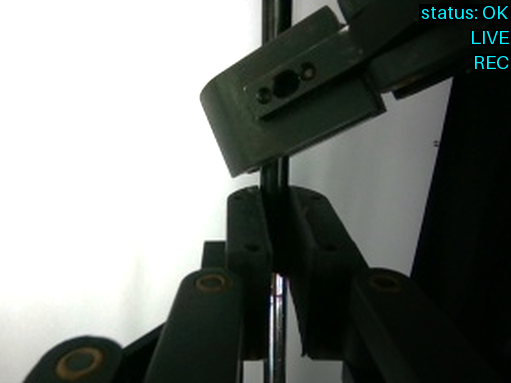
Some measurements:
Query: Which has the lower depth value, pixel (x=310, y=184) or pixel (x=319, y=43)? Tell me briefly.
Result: Pixel (x=319, y=43).
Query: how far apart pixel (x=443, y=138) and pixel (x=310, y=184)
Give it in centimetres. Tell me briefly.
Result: roughly 7.2 centimeters
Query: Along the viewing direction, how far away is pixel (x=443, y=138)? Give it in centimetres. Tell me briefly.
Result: Estimated at 19.8 centimeters.
